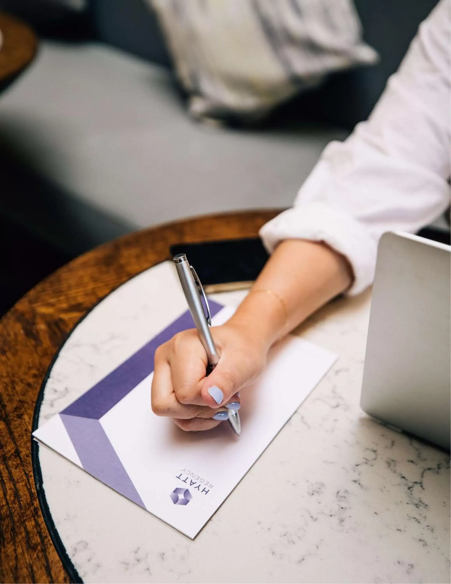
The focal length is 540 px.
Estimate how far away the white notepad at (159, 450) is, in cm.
41.5
